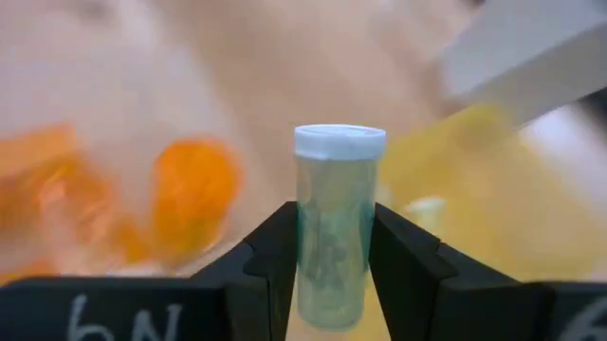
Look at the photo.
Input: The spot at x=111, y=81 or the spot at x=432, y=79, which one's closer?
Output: The spot at x=111, y=81
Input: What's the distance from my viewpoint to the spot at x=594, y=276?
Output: 26.4 centimetres
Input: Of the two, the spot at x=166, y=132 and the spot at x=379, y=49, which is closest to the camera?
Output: The spot at x=166, y=132
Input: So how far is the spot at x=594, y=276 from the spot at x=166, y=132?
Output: 37.8 centimetres
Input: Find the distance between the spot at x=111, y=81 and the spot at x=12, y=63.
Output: 6.5 centimetres
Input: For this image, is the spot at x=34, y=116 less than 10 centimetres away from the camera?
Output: No
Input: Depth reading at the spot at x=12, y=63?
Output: 21.7 centimetres
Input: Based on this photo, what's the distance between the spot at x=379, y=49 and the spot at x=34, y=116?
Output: 31.2 centimetres
